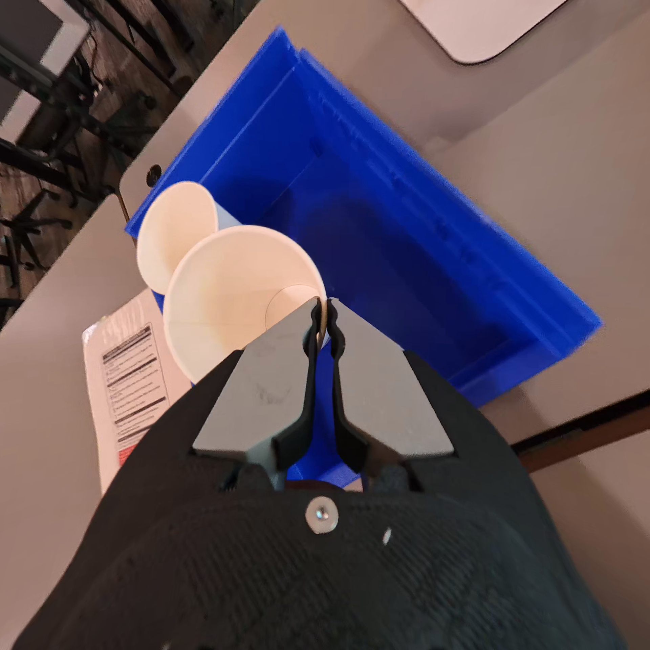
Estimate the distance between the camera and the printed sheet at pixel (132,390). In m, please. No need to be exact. Maybe 0.39 meters.
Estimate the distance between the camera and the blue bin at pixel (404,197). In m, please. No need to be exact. Maybe 0.20 meters.
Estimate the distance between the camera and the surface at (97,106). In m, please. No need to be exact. Maybe 2.05 meters.
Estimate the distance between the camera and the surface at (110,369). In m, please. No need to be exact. Maybe 0.42 meters.
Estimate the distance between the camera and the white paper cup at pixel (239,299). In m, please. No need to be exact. Maybe 0.17 meters.
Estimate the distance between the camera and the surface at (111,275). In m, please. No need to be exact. Maybe 0.44 meters.
